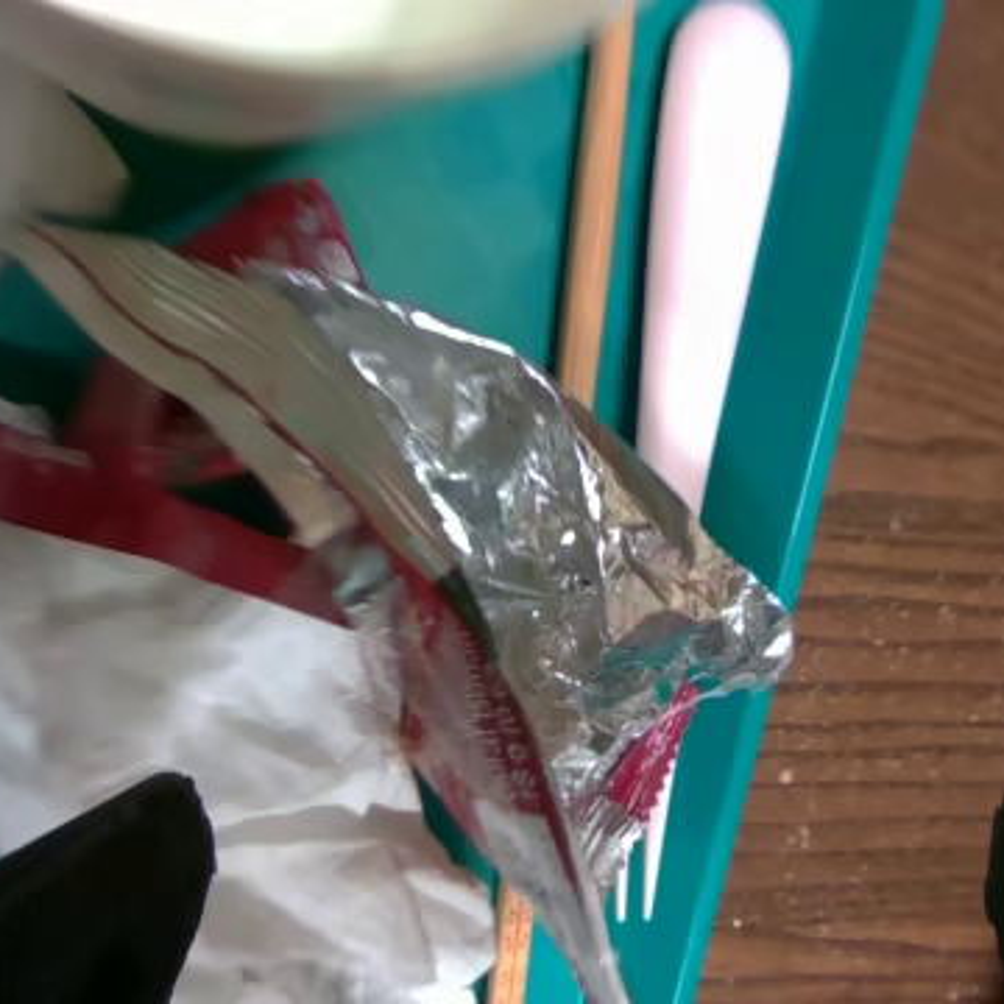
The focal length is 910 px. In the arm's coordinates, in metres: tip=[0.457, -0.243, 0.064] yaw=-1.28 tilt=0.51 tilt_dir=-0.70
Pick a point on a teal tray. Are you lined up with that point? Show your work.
Teal tray: at (447, 177)
Going straight down, the gripper lands at: (585, 816)
Error right in the image ≈ 0.003 m
Error up in the image ≈ 0.074 m
Image right, in the arm's axes = (cos(yaw), sin(yaw)) = (cos(-1.28), sin(-1.28)) = (0.287, -0.958)
Image up, in the arm's axes = (-sin(yaw), cos(yaw)) = (0.958, 0.287)
Move = error right · image right + error up · image up = 0.003 · (0.287, -0.958) + 0.074 · (0.958, 0.287) = (0.072, 0.018) m
Target = tip + move = (0.457, -0.243) + (0.072, 0.018) = (0.529, -0.225) m
Length of the move = √(0.072² + 0.018²) = 0.074 m
Lined up (within 0.02 m)? 0.074 ≥ 0.02, so no
